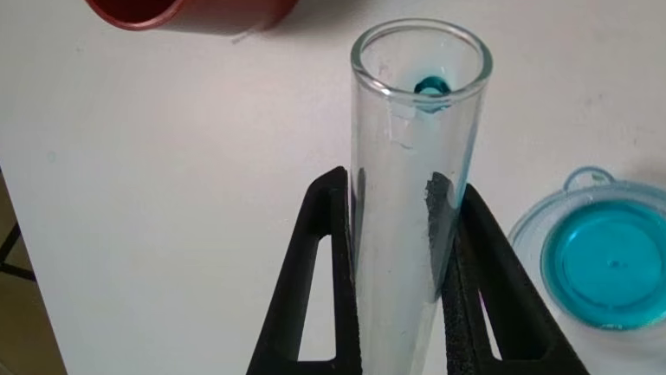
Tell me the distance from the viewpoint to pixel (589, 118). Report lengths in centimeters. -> 25.2 centimeters
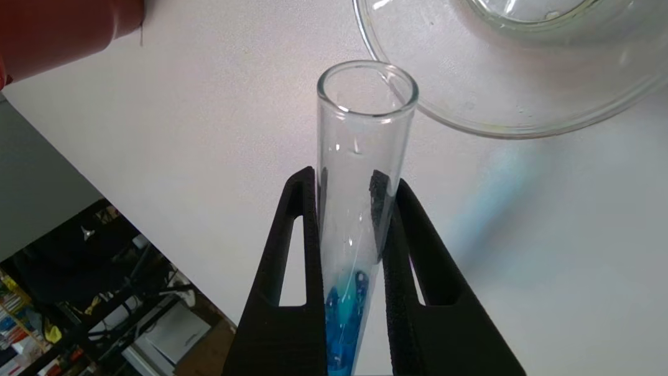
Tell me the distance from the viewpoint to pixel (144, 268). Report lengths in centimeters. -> 131.2 centimeters
